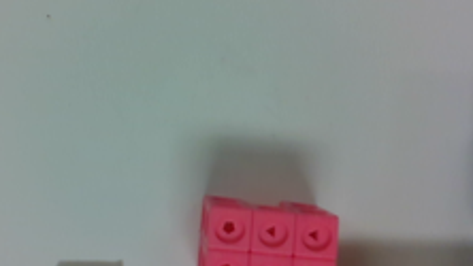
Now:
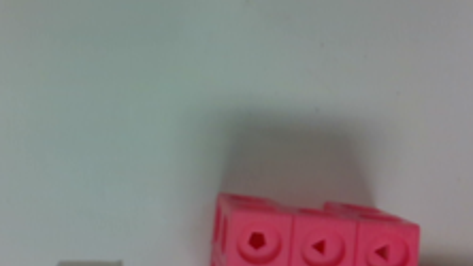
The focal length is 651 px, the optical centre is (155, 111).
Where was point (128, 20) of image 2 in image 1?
[139, 72]
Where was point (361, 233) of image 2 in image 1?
[298, 221]
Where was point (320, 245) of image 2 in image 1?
[271, 230]
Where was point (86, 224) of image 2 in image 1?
[109, 218]
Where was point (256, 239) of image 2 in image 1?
[228, 226]
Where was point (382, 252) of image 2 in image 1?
[313, 235]
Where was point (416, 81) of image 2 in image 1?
[345, 115]
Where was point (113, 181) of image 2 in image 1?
[129, 187]
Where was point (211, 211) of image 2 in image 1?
[199, 208]
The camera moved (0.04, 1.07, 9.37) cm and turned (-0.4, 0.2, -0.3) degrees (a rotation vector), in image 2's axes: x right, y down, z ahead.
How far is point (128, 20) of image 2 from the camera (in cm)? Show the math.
Match in image 1: (139, 72)
Lens distortion: small
Without the rotation = (139, 72) rotated by (0.4, -0.2, 0.3) degrees = (137, 67)
Disparity in y = 67 − 20 = 47 px
Pixels from centre = 67 − 111 = -44 px
Depth = (focal length × move down − pixels from centre × move ahead) / disparity = (651 × 1.07 − (-44) × 9.37) / 47 = (696.57 − (-412.28)) / 47 = 1108.85 / 47 = 23.6 cm
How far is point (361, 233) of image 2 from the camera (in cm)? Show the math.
Match in image 1: (298, 221)
Lens distortion: small
Without the rotation = (298, 221) rotated by (0.4, -0.2, 0.3) degrees = (295, 217)
Disparity in x = 295 − 361 = -66 px
Pixels from centre = 295 − 155 = 140 px
Depth = (focal length × move right − pixels from centre × move ahead) / disparity = (651 × 0.04 − 140 × 9.37) / (-66) = (26.04 − 1311.8) / (-66) = -1285.76 / (-66) = 19.5 cm
